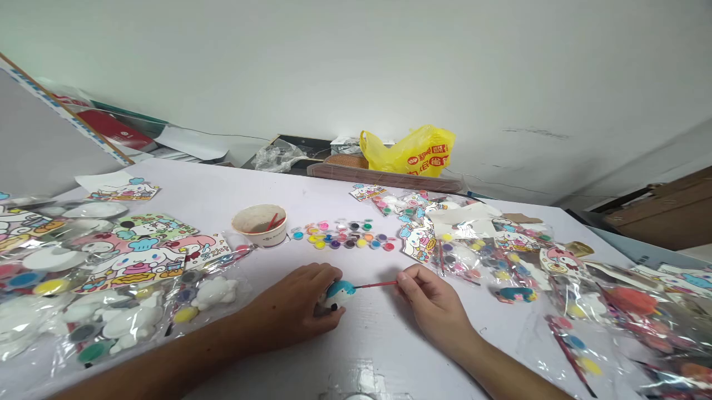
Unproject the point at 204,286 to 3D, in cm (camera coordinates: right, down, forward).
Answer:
(-18.6, 14.9, 22.2)

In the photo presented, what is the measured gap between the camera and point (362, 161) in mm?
702

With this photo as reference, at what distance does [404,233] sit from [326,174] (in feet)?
0.902

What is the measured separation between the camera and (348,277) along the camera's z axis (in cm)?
27.3

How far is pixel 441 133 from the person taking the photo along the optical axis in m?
0.550

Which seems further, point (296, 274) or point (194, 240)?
point (194, 240)

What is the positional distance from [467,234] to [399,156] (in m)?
0.364

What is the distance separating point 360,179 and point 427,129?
32.0 centimetres

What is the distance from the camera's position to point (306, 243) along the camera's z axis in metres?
0.313

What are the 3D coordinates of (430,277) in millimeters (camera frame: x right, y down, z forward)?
(100, 132, 220)

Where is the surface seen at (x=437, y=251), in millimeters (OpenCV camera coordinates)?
(162, 132, 329)

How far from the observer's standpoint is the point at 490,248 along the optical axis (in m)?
0.338

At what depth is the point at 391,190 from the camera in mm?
478

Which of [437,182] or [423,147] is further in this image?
[423,147]

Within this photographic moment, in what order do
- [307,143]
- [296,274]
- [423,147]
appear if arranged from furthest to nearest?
[307,143] → [423,147] → [296,274]

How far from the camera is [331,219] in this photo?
0.375 meters

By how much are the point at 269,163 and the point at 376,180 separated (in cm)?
41.2

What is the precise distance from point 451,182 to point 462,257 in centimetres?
24.8

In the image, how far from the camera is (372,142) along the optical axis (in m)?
0.587

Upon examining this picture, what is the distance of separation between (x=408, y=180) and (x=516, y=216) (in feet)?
0.934

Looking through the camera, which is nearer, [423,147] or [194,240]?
[194,240]

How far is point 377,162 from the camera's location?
22.98 inches

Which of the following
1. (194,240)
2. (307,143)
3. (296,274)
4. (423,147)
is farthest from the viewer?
(307,143)
